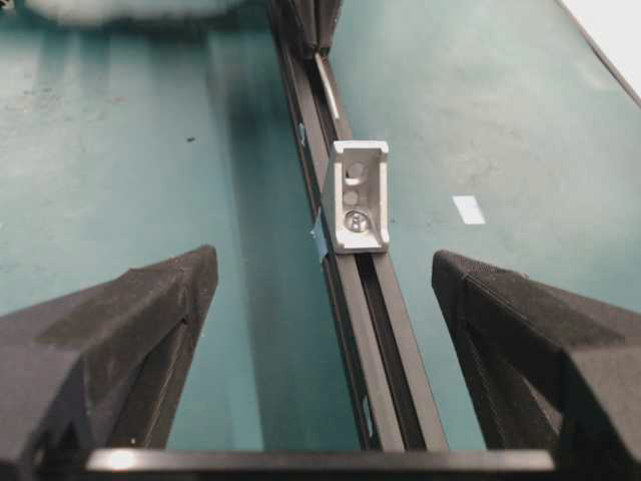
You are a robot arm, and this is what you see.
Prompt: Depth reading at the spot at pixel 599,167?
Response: 33 cm

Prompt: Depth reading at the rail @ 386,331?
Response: 20 cm

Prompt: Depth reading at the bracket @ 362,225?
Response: 22 cm

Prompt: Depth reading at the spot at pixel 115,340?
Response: 10 cm

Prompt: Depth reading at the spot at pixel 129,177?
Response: 28 cm

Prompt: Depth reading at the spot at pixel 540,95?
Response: 36 cm

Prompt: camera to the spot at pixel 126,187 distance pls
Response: 28 cm

